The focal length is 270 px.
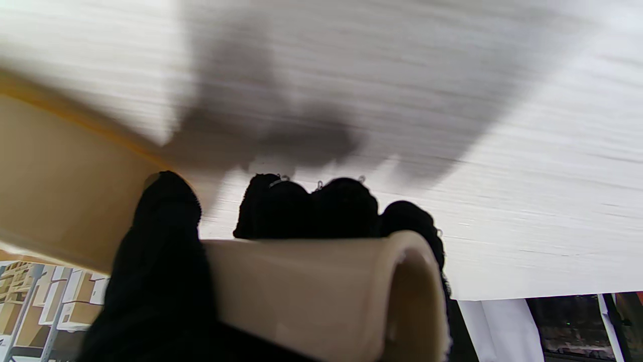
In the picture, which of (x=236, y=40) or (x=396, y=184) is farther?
(x=396, y=184)

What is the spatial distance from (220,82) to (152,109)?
0.034 metres

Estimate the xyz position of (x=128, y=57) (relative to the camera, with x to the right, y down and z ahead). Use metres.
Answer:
(-0.051, -0.037, 0.077)

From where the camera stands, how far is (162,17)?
2.53 inches

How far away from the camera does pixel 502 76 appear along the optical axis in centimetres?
6.8

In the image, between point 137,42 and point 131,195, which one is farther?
point 131,195

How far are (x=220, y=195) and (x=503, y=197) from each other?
0.151 meters

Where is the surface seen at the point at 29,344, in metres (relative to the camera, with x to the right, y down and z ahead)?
(-0.696, 0.388, 0.662)

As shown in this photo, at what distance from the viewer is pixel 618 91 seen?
0.222 ft

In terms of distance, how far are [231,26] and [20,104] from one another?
7.8 centimetres

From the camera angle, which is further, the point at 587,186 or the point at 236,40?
the point at 587,186

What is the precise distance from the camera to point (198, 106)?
9.3cm

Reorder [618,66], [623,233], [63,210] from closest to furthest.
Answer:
[618,66] < [63,210] < [623,233]

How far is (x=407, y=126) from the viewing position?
90 millimetres

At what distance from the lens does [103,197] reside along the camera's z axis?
3.53 inches

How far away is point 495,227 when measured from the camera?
0.542 ft

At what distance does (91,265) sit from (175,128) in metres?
0.054

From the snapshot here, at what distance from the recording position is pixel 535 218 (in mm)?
146

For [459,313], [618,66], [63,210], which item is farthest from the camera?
[459,313]

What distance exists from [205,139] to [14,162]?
56mm

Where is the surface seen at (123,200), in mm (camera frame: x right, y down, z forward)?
(-64, 4, 93)

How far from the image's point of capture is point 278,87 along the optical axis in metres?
0.081

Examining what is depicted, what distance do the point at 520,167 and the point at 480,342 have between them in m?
0.735
